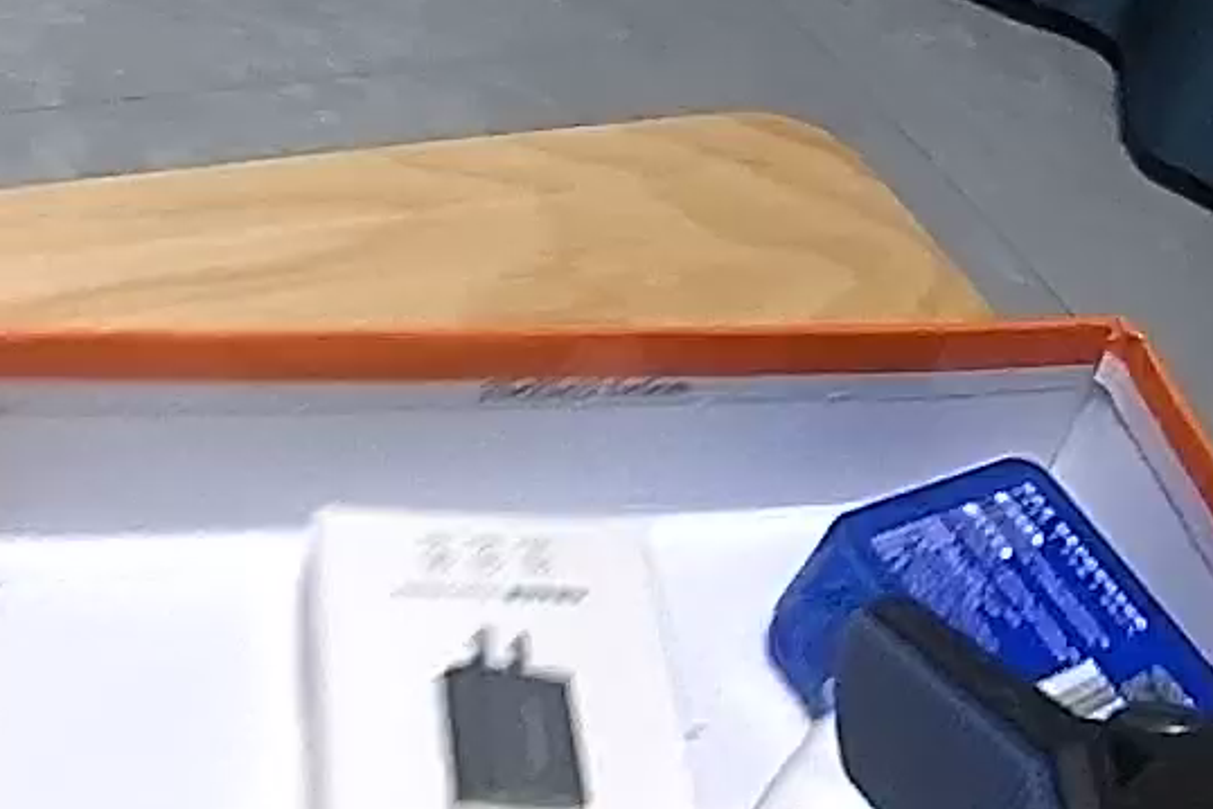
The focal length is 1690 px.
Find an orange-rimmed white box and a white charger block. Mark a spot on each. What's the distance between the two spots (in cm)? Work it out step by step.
Orange-rimmed white box: at (145, 485), depth ≈ 29.5 cm
White charger block: at (497, 769), depth ≈ 24.6 cm
Offset in the image plane ≈ 7.0 cm
Depth offset = 29.5 − 24.6 = 4.9 cm
Distance = √(offset in the image plane² + depth offset²) = √(7.0² + 4.9²) = 8.5 cm
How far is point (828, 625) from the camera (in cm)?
28.6
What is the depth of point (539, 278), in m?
0.386
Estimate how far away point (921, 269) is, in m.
0.411
